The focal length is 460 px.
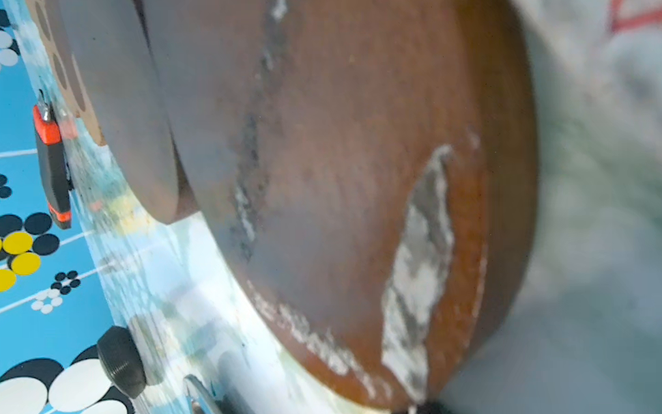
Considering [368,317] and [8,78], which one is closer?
[368,317]

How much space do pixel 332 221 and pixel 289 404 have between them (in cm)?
11.5

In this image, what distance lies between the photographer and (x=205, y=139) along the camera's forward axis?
4.49 inches

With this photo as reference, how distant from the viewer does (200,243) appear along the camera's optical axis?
19.7 cm

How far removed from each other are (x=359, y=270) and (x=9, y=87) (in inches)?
25.20

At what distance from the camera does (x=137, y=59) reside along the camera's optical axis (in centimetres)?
14.4

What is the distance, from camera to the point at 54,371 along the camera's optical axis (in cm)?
73.1

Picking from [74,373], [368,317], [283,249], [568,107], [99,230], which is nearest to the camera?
[568,107]

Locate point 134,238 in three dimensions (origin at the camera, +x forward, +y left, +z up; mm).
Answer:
(321, 121, -17)

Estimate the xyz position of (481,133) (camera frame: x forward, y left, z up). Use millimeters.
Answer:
(47, -16, 7)

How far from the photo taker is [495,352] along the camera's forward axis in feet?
0.238

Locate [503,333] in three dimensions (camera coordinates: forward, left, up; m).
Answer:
(0.069, -0.027, -0.018)

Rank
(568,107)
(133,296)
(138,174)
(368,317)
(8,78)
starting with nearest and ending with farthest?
1. (568,107)
2. (368,317)
3. (138,174)
4. (133,296)
5. (8,78)

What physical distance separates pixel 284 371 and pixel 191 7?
0.115 metres

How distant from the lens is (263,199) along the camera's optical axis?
98mm

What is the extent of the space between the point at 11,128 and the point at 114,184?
37.8cm

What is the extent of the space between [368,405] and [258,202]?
0.044 meters

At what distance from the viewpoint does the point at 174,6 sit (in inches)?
4.05

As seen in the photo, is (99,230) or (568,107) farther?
(99,230)

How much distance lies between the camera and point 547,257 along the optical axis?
5.7 centimetres

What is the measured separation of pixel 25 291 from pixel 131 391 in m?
0.220

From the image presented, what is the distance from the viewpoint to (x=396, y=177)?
0.060 meters

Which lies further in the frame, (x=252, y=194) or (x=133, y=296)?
(x=133, y=296)
